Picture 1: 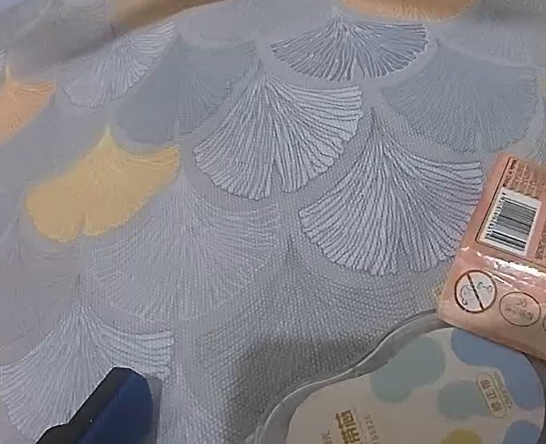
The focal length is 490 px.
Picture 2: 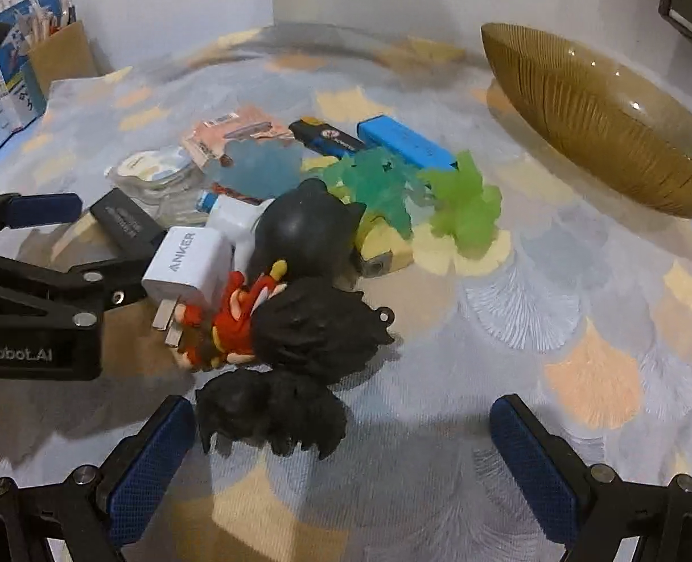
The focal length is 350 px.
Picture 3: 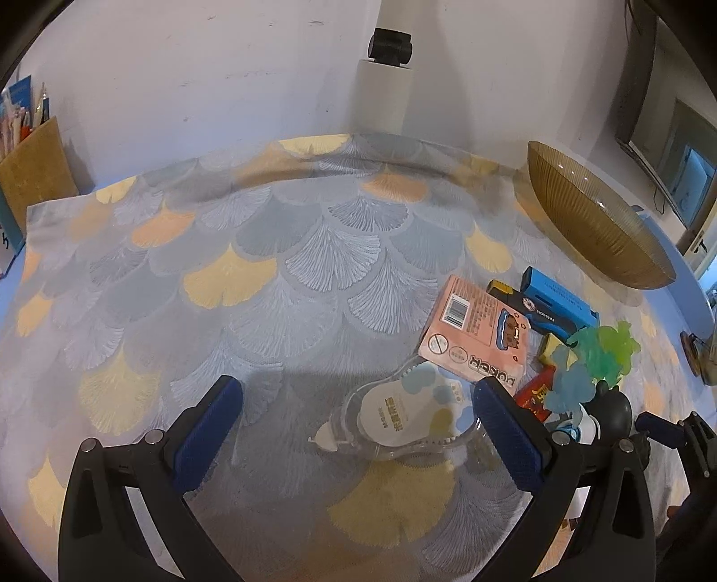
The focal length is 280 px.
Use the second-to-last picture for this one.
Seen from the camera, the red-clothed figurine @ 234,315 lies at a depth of 11.2 cm.
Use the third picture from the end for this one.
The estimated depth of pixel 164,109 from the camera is 17.3 cm.
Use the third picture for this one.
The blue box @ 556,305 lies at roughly 16.6 cm from the camera.
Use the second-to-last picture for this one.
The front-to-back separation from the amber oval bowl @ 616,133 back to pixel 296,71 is 12.6 cm.
